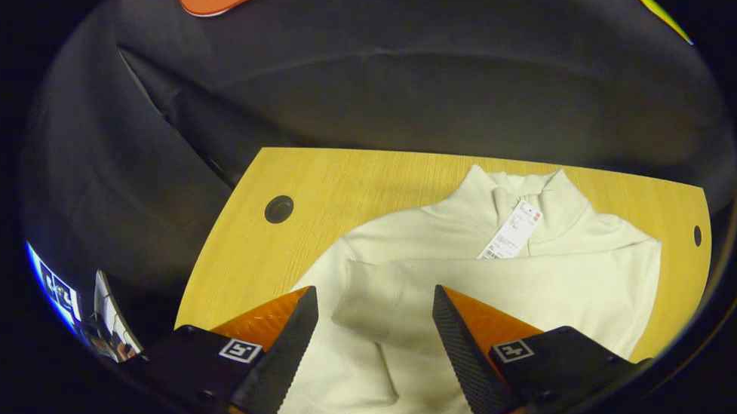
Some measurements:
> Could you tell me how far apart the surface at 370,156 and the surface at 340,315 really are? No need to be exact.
Around 0.29 meters.
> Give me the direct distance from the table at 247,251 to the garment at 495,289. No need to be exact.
Around 0.37 meters.
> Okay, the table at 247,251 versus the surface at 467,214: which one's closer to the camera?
The surface at 467,214.
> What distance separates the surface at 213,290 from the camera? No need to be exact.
Around 0.33 meters.
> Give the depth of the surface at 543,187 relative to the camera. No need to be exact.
Around 0.29 meters.
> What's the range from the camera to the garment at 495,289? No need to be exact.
Around 0.24 meters.
